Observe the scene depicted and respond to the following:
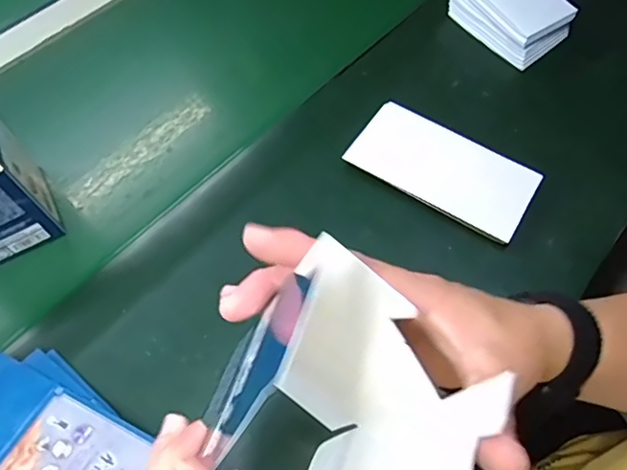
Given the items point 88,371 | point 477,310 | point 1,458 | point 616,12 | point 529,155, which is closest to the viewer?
point 477,310

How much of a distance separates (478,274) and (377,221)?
0.093 meters

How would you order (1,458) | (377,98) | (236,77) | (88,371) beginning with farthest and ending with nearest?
(236,77)
(377,98)
(88,371)
(1,458)

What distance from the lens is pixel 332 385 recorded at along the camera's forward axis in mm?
288

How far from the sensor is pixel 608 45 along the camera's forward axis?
675mm

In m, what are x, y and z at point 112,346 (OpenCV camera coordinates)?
(-0.149, 0.083, 0.429)

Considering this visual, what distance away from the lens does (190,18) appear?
3.363 ft

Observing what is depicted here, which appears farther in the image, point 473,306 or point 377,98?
point 377,98

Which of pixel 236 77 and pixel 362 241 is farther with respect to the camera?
pixel 236 77

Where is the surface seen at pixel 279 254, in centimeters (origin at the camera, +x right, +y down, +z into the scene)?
(-1.3, 0.7, 22.1)

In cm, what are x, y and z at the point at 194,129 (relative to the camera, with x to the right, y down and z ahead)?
(-10.8, -9.7, 51.3)

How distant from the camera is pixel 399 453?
23.2 centimetres

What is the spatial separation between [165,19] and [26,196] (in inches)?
27.42

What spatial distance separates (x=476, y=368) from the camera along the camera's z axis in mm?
213

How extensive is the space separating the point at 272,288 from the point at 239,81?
99.4 centimetres

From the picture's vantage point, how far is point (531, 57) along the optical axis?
0.525m

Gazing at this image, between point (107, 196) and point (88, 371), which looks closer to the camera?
point (88, 371)

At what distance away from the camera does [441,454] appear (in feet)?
0.640

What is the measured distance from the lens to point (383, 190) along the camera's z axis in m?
0.467

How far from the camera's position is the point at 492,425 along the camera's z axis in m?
0.172

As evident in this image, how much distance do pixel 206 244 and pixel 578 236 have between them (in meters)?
0.308

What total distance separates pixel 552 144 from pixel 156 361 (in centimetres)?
38.6

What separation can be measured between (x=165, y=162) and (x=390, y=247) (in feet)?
0.696
